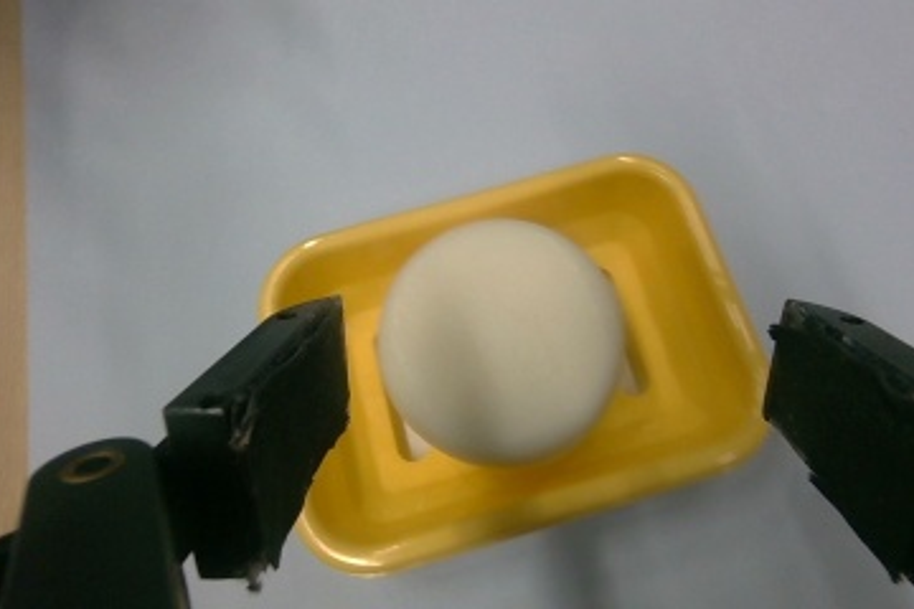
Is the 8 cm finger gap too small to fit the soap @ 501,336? Nope.
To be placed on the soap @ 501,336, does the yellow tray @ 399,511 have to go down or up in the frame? Up.
